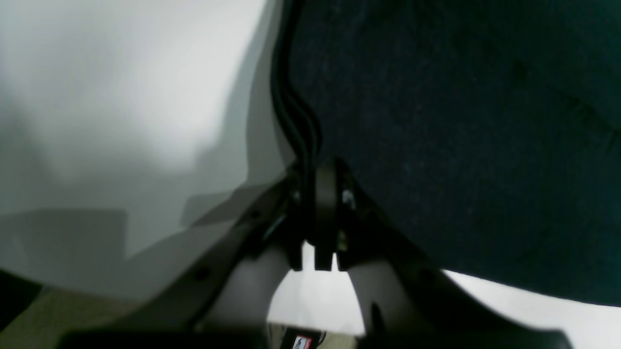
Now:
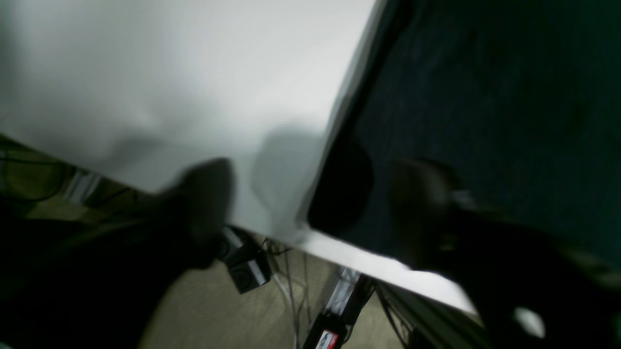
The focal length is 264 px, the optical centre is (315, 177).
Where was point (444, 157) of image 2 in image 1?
[372, 180]
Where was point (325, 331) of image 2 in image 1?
[298, 339]
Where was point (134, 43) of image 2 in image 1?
out of view
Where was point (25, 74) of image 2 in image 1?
out of view
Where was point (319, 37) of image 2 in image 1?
[205, 43]
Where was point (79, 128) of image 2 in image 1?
out of view
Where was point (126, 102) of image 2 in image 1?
out of view
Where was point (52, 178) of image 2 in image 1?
out of view
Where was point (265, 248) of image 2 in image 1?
hidden
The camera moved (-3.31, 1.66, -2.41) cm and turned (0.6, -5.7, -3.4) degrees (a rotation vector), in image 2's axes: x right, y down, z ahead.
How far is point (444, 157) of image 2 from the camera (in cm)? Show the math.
Match in image 1: (372, 180)
Lens distortion: small
Without the rotation = (372, 180) rotated by (-0.6, 5.7, 3.4) degrees = (400, 187)
Parallax in x = 400 - 444 = -44 px
Pixels from centre = 400 - 315 = 85 px
Depth = (focal length * move right - pixels from centre * move ahead) / parallax = (264 * (-3.31) - 85 * (-2.41)) / (-44) = (-873.84 - (-204.85)) / (-44) = -668.99 / (-44) = 15.2 cm
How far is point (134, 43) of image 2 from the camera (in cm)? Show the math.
Match in image 1: out of view, so can't triangulate
Depth by eye ~ 12.9 cm
